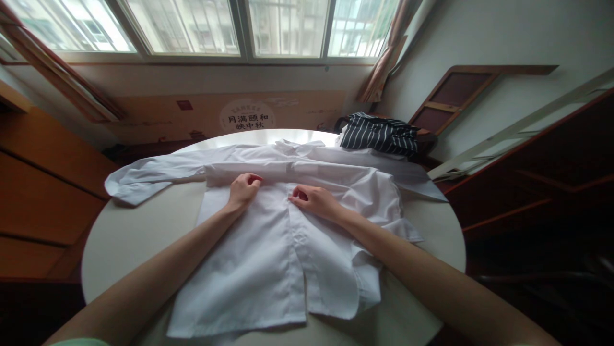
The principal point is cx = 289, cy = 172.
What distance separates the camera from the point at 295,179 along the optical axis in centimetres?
38.6

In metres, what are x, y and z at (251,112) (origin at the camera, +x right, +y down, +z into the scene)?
(-0.365, -0.763, 1.456)

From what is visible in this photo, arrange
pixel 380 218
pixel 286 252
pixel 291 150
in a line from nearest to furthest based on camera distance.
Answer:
pixel 286 252 → pixel 380 218 → pixel 291 150

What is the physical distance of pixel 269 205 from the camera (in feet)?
1.099

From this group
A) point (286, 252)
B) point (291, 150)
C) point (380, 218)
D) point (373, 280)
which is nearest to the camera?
point (373, 280)

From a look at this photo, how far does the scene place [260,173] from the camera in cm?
39.5

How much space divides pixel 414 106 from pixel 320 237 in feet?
6.294

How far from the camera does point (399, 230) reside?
0.266 metres

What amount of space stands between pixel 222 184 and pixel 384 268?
383mm

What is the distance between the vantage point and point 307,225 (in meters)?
0.264

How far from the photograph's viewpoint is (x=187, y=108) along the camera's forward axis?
1.296m

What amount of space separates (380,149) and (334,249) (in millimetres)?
323

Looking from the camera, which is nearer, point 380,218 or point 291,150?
point 380,218

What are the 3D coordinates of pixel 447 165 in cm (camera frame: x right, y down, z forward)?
(107.7, -6.9, 103.1)

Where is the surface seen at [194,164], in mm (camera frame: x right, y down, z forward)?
(-276, -33, 444)

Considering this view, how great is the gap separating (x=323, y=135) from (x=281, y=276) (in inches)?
69.17

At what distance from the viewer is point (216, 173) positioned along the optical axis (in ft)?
1.280

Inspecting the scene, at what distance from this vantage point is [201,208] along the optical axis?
32.7 centimetres

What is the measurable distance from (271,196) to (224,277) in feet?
0.640

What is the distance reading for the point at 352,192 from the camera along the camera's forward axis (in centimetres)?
32.8

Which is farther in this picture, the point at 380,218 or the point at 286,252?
the point at 380,218

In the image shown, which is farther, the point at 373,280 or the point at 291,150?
the point at 291,150

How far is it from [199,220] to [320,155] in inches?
14.67
